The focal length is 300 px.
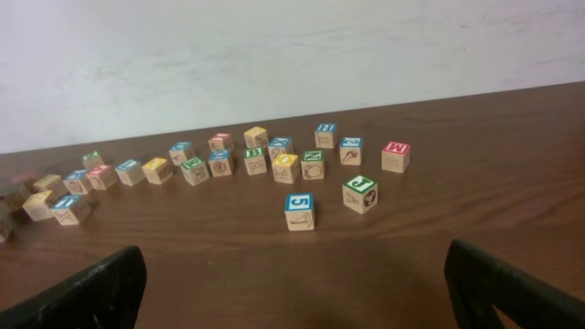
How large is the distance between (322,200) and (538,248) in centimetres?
21.8

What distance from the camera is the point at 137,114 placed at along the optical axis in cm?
63.0

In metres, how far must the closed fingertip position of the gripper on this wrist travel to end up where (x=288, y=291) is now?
0.199

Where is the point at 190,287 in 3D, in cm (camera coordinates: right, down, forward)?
(-9.9, 12.5, 29.6)

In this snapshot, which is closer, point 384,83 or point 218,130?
point 384,83

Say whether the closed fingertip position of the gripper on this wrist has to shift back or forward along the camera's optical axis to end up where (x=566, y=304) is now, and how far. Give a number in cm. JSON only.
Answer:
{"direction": "back", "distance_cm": 3.7}

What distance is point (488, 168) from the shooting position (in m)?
0.380

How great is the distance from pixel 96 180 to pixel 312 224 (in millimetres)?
364

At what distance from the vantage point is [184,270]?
316 mm

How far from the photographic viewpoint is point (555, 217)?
0.299 m

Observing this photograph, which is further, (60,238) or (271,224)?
(60,238)

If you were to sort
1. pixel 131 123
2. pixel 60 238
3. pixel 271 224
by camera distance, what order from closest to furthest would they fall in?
pixel 271 224 < pixel 60 238 < pixel 131 123

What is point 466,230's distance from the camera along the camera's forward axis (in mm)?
301

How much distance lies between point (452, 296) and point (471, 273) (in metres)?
0.015

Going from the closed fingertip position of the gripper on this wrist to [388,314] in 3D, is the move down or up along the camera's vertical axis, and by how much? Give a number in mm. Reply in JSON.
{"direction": "down", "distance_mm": 89}

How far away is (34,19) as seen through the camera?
539mm

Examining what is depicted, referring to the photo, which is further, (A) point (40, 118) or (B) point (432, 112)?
(A) point (40, 118)

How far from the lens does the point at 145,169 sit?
0.463 metres

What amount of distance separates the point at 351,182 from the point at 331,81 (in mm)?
291

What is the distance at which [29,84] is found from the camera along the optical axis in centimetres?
60.4

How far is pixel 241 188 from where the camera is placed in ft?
1.402

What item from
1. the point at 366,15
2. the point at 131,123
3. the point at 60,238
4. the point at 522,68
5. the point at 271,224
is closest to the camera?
the point at 271,224

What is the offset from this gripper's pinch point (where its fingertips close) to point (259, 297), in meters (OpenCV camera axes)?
(-0.028, 0.090, 0.179)

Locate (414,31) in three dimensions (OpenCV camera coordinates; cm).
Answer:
(22.3, -23.5, 52.6)

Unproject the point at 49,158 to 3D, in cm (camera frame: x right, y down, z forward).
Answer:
(-52.9, -1.0, 64.8)

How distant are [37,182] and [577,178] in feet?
2.498

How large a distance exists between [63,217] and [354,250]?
0.391m
